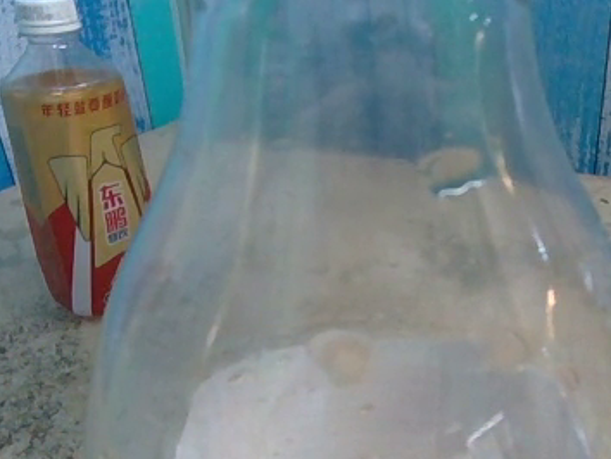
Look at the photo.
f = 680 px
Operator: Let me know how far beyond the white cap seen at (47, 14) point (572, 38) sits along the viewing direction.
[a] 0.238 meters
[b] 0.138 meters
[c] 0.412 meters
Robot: a
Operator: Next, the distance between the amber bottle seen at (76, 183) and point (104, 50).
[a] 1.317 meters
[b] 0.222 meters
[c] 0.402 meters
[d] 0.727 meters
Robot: c
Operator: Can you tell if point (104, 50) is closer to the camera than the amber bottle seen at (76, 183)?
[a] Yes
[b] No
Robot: b
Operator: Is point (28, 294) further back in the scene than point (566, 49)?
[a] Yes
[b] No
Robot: b
